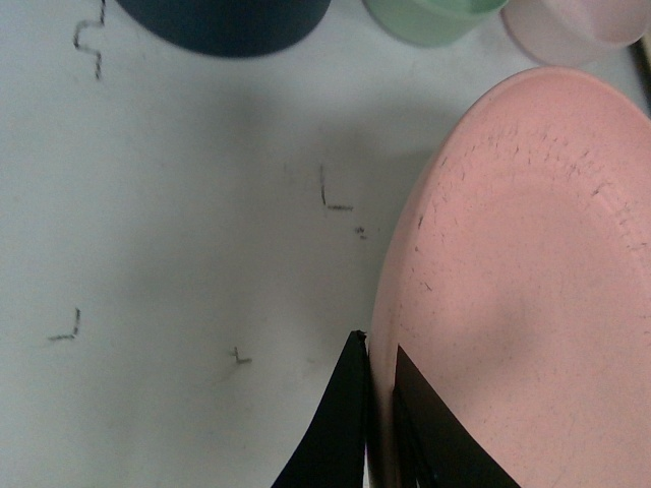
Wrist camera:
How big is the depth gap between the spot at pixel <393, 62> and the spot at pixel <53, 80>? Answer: About 2.7 inches.
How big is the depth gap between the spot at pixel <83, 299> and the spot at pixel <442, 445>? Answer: About 5.6 inches.
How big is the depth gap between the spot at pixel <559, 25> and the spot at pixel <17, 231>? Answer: About 3.8 inches.
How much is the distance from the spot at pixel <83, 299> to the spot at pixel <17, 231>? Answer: About 1.9 inches.
